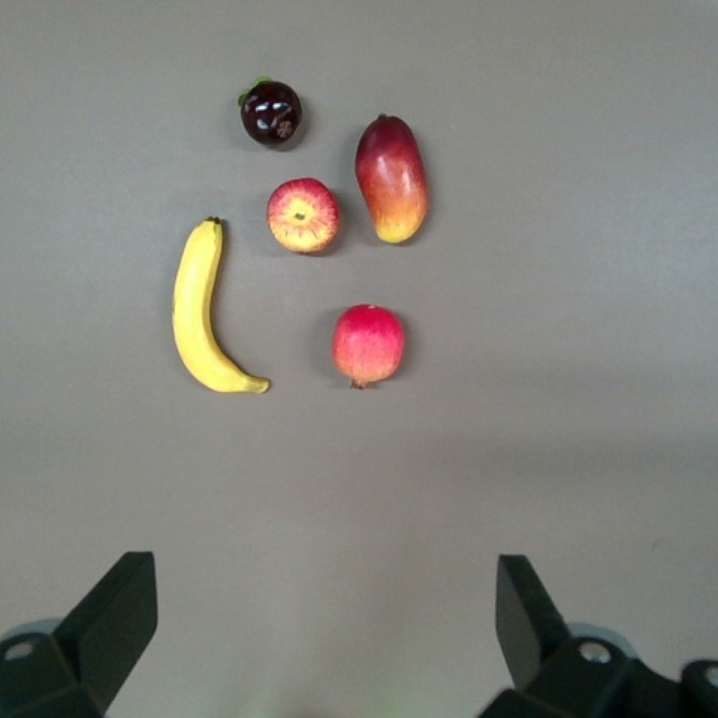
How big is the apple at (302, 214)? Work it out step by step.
Real size ≈ 7.0 cm
Edge pixels: (302, 178), (302, 252)
Size in the image = 252 - 178 = 74 px
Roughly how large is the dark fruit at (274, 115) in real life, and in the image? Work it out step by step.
Real size ≈ 5.8 cm
Edge pixels: (248, 90), (293, 134)
Size in the image = √((293 - 248)² + (134 - 90)²) = 63 px
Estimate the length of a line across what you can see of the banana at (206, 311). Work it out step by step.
Real size ≈ 16.1 cm
Edge pixels: (186, 243), (230, 390)
Size in the image = √((230 - 186)² + (390 - 243)²) = 153 px
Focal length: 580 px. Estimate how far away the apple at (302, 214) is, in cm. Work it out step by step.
Depth = focal length × real size / size in the image = 580 × 7.0 / 74 = 54.9 cm
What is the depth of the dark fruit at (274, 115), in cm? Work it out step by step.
Depth = focal length × real size / size in the image = 580 × 5.8 / 63 = 53.4 cm
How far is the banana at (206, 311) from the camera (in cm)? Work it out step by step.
Depth = focal length × real size / size in the image = 580 × 16.1 / 153 = 61.0 cm
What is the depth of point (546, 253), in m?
0.618
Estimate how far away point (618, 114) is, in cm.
59.6
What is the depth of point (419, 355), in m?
0.639
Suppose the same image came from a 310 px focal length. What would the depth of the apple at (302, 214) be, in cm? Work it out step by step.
Depth = focal length × real size / size in the image = 310 × 7.0 / 74 = 29.3 cm
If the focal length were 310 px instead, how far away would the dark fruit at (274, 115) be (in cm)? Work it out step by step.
Depth = focal length × real size / size in the image = 310 × 5.8 / 63 = 28.5 cm
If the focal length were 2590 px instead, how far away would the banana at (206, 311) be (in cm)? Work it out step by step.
Depth = focal length × real size / size in the image = 2590 × 16.1 / 153 = 272.5 cm
